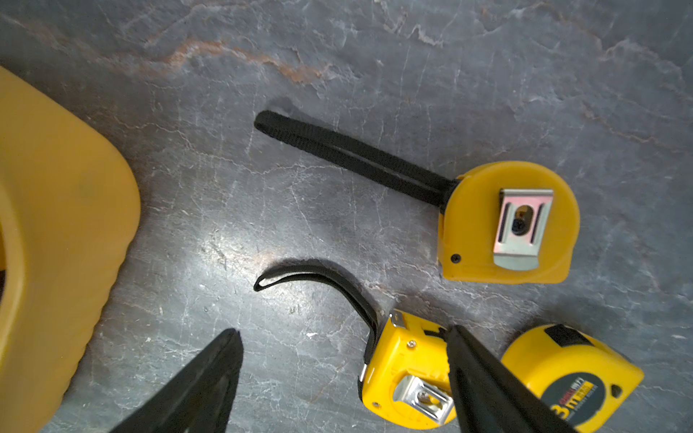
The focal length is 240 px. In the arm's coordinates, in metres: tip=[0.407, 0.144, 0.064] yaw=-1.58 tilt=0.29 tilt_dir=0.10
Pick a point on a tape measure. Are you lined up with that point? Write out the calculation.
Tape measure: pixel (509, 220)
Spot straight below the gripper: (346, 284)
Offset right in the image ≈ 0.072 m
Offset up in the image ≈ 0.044 m
Image right, in the arm's axes = (cos(yaw), sin(yaw)) = (cos(-1.58), sin(-1.58)) = (-0.009, -1.000)
Image up, in the arm's axes = (-sin(yaw), cos(yaw)) = (1.000, -0.009)
Move = offset right × image right + offset up × image up = 0.072 × (-0.009, -1.000) + 0.044 × (1.000, -0.009) = (0.043, -0.072) m
Target = tip + move = (0.407, 0.144) + (0.043, -0.072) = (0.450, 0.072) m
Distance to move = √(0.043² + (-0.072)²) = 0.084 m
Lined up (within 0.02 m)? 0.084 ≥ 0.02, so no
